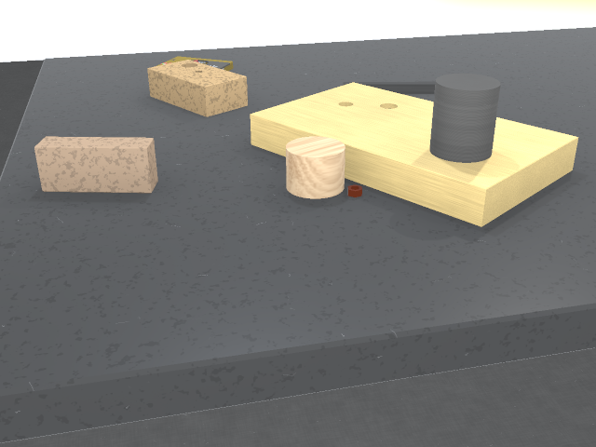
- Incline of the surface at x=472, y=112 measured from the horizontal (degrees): 90
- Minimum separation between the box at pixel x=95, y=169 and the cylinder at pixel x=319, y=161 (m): 0.093
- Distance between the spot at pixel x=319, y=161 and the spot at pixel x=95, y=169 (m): 0.155
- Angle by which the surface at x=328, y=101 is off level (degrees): 0
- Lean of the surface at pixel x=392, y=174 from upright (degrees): 0
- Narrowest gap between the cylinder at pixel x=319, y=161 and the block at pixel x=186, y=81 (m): 0.164
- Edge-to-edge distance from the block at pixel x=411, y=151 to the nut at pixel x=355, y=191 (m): 0.012
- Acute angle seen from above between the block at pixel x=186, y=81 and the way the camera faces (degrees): 44
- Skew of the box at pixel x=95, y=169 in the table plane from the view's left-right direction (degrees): 3
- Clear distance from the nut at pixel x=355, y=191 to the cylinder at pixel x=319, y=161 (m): 0.004
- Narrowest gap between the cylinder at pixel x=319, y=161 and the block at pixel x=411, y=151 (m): 0.006
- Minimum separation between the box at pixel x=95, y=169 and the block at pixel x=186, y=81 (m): 0.149
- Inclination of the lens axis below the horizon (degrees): 27
